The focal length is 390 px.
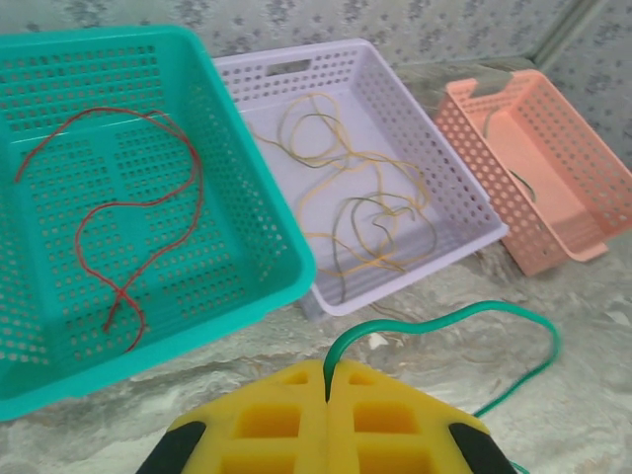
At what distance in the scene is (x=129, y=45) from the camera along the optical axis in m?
0.424

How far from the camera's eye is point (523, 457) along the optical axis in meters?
0.410

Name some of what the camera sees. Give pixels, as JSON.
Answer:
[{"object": "green cable", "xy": [448, 316]}]

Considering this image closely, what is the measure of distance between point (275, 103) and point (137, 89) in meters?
0.180

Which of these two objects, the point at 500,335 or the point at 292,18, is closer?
the point at 500,335

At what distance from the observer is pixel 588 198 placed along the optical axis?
1.990ft

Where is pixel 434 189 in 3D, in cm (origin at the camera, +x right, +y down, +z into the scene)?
(15.6, -6.6, 52.9)

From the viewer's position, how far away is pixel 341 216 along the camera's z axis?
1.621ft

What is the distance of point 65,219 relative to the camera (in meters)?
0.408

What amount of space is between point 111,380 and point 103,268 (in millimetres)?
166

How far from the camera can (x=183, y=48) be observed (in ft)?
1.442

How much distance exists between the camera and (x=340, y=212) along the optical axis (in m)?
0.495

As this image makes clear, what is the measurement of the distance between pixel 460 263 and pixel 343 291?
6.81 inches

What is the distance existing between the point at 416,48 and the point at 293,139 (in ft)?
1.059

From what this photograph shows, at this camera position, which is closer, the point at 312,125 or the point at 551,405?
the point at 551,405

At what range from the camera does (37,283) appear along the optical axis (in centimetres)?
36.9

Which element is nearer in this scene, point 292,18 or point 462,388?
point 462,388

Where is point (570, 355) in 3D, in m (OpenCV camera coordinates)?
(0.314, 0.149, 0.483)
